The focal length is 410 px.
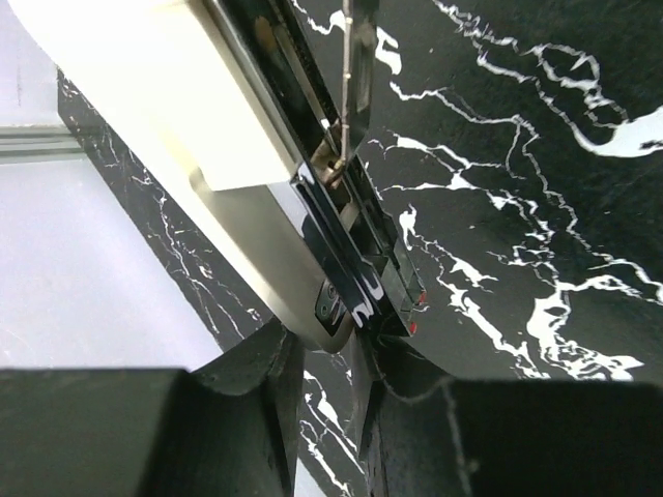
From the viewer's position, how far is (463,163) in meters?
0.18

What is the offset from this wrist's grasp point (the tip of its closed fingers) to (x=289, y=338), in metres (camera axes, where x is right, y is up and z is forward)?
(-0.009, -0.002, -0.049)

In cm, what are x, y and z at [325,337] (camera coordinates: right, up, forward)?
(-0.2, -2.3, 10.8)

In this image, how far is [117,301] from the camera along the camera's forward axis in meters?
0.42

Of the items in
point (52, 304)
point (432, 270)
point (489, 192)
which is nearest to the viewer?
point (489, 192)

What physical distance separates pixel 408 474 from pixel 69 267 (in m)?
0.46

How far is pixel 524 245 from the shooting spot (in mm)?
174

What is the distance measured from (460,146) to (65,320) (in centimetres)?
38.8

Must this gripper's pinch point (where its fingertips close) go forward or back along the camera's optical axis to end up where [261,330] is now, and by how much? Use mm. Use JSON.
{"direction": "back", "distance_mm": 44}

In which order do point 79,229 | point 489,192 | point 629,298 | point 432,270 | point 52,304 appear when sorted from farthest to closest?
point 79,229
point 52,304
point 432,270
point 489,192
point 629,298

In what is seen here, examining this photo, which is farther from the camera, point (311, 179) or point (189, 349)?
point (189, 349)

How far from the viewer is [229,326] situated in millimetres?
355

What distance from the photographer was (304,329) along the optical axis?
10.1cm

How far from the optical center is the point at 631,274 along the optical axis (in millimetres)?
151

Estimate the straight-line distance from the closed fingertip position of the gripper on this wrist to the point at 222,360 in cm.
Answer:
6.7

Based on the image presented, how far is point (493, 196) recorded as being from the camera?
0.582ft

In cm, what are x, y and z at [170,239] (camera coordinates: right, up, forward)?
(-15.7, 1.2, 39.0)

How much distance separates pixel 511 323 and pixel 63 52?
0.613 ft

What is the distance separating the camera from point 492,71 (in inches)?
6.52

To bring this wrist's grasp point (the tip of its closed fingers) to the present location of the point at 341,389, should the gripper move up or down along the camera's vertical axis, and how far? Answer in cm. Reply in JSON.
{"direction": "down", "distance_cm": 7.5}

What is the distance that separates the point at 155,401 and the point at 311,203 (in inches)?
2.23

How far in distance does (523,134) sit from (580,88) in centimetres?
2.4

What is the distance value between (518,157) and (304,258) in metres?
0.12

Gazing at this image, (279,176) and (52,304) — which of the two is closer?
(279,176)

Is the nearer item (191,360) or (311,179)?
(311,179)

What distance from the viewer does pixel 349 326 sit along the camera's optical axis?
116mm

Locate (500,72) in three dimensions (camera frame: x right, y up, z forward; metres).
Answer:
(0.069, 0.073, 0.164)
